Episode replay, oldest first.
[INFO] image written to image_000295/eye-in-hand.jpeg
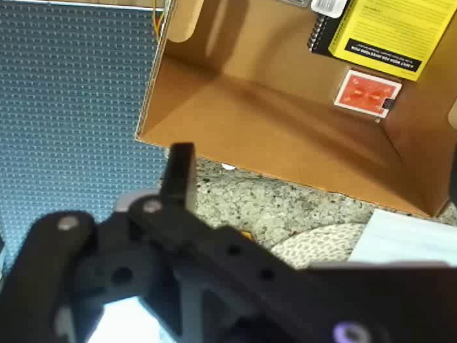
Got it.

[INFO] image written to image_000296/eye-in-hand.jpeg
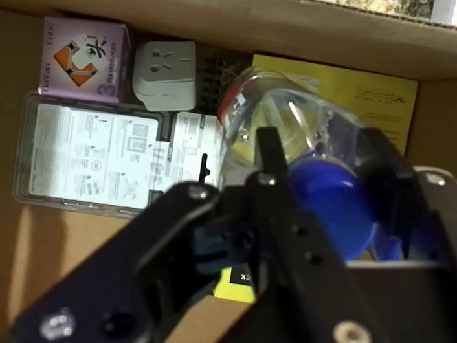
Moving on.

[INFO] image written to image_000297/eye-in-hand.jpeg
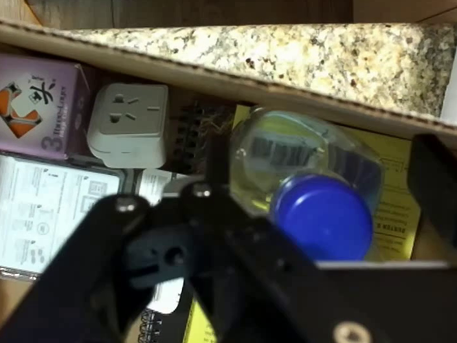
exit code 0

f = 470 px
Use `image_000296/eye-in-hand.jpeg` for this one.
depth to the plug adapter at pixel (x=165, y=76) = 14.8 in
